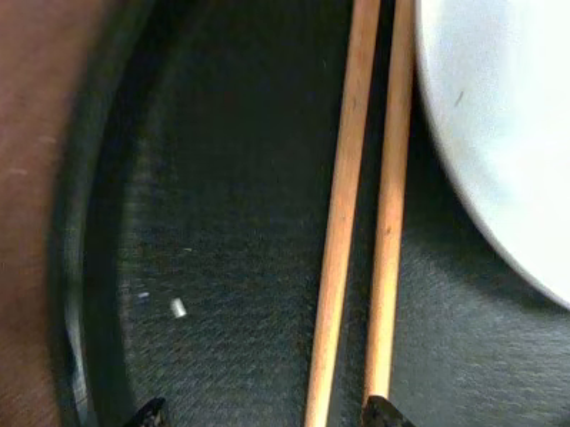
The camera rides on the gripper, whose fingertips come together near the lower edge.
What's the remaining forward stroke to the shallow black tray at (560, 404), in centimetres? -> 5
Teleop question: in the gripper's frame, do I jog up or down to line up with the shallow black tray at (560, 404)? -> down
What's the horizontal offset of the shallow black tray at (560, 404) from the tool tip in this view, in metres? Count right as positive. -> 0.10
